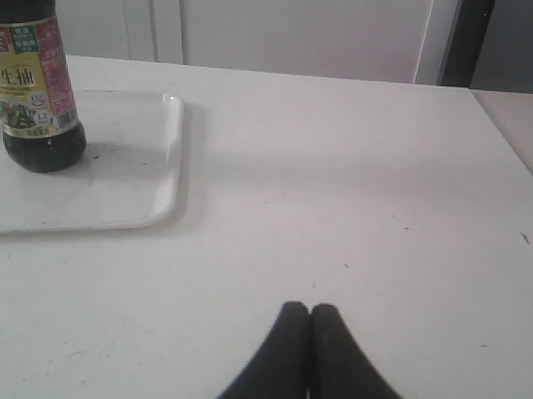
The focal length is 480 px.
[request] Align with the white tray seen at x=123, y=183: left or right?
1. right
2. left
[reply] 2. left
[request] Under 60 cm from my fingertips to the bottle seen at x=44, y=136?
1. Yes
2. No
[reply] 1. Yes
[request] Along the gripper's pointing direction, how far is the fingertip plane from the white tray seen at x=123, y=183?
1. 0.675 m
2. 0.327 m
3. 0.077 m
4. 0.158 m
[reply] 2. 0.327 m
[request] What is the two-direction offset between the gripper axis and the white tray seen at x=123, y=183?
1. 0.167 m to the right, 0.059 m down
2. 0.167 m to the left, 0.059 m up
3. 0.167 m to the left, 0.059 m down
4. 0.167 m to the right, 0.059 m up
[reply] 3. 0.167 m to the left, 0.059 m down
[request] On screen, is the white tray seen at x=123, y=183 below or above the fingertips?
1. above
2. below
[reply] 1. above
